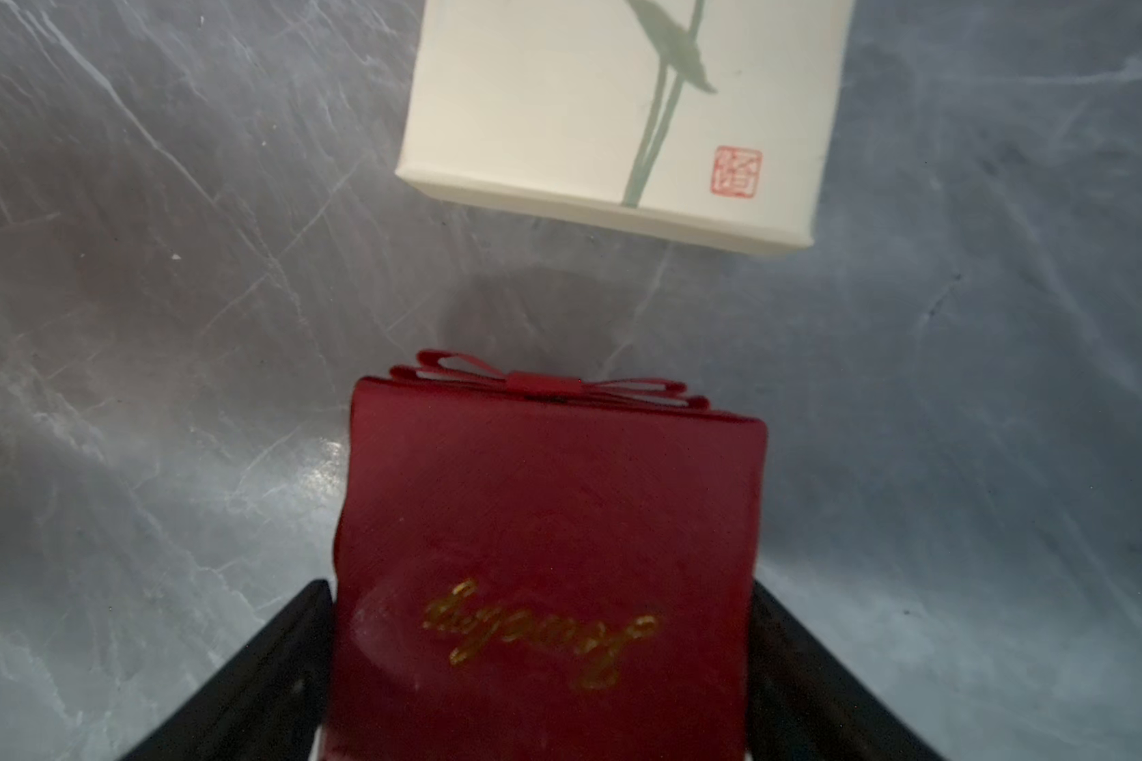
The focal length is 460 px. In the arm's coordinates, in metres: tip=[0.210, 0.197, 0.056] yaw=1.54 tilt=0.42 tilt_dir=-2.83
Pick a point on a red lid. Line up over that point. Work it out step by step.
Red lid: at (542, 545)
Where the gripper would land: (534, 603)
Error right in the picture ≈ 0.003 m
Error up in the picture ≈ 0.015 m
Picture right, in the arm's axes = (cos(yaw), sin(yaw)) = (cos(1.54), sin(1.54)) = (0.031, 1.000)
Picture up, in the arm's axes = (-sin(yaw), cos(yaw)) = (-1.000, 0.031)
Move = error right × picture right + error up × picture up = 0.003 × (0.031, 1.000) + 0.015 × (-1.000, 0.031) = (-0.015, 0.003) m
New position = tip + move = (0.210, 0.197) + (-0.015, 0.003) = (0.195, 0.200) m
Length of the move = √((-0.015)² + 0.003²) = 0.015 m
Lined up to begin with (within 0.02 m)? 0.015 < 0.02, so yes
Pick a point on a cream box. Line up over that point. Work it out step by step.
Cream box: at (615, 82)
Where the gripper would land: (534, 603)
Error right in the picture ≈ 0.015 m
Error up in the picture ≈ 0.100 m
Picture right, in the arm's axes = (cos(yaw), sin(yaw)) = (cos(1.54), sin(1.54)) = (0.031, 1.000)
Picture up, in the arm's axes = (-sin(yaw), cos(yaw)) = (-1.000, 0.031)
Move = error right × picture right + error up × picture up = 0.015 × (0.031, 1.000) + 0.100 × (-1.000, 0.031) = (-0.100, 0.018) m
New position = tip + move = (0.210, 0.197) + (-0.100, 0.018) = (0.110, 0.215) m
Length of the move = √((-0.100)² + 0.018²) = 0.102 m
Lined up to begin with (within 0.02 m)? 0.102 ≥ 0.02, so no
